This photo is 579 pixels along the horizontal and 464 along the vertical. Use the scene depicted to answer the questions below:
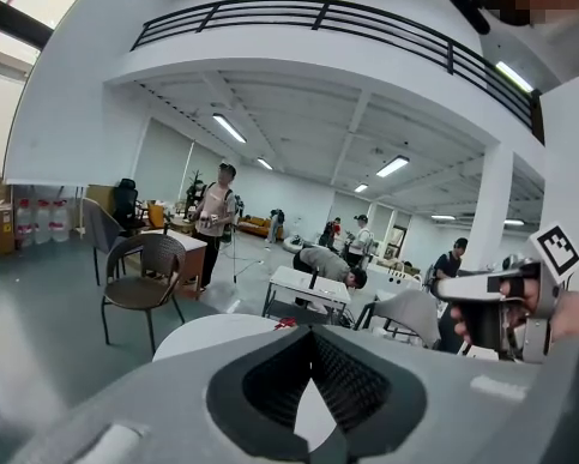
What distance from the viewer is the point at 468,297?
0.426 ft

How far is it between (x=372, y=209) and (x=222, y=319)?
4686mm

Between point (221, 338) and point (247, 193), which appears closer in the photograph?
point (221, 338)

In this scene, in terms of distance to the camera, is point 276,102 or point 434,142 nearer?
point 434,142

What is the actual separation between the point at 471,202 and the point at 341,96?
417.6 centimetres

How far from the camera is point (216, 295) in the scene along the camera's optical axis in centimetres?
233.7

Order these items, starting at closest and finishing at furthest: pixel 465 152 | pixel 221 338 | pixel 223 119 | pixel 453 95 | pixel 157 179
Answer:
pixel 221 338
pixel 453 95
pixel 465 152
pixel 223 119
pixel 157 179

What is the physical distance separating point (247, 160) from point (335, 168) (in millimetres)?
2600

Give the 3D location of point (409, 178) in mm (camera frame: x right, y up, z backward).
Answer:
(2800, 1311, -3635)

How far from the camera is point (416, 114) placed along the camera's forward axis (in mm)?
1646

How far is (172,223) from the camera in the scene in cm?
362.5

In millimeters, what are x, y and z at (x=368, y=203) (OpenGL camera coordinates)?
(2135, 800, -4587)

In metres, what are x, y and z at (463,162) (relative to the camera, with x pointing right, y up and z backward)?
(2.752, 1.164, -2.040)

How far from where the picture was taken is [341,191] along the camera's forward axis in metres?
4.758

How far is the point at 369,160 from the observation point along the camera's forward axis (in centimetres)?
353.0

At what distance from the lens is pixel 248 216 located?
17.645ft

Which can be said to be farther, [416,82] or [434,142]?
[434,142]

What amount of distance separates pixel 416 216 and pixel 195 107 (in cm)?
582.4

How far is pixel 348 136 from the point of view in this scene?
252.0 centimetres

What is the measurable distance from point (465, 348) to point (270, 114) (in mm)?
3814

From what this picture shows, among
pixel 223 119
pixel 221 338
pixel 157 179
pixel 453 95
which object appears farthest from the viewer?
pixel 157 179

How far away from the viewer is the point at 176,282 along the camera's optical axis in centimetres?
98.2

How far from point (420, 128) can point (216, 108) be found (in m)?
3.534
